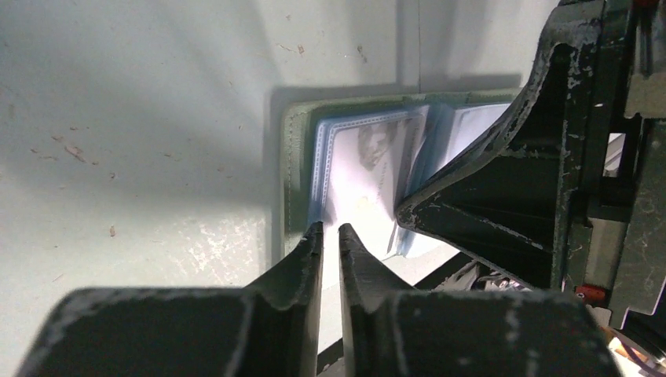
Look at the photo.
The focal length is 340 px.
**At what distance from the camera does pixel (257, 151) appear, in mm? Roughly is fine.**
125 millimeters

**Distance of pixel (149, 129) from the lens, in mm? Roughly is fine.**
101 millimeters

**Would you say pixel (175, 81) or pixel (355, 158) is farther from the camera?**
pixel (355, 158)

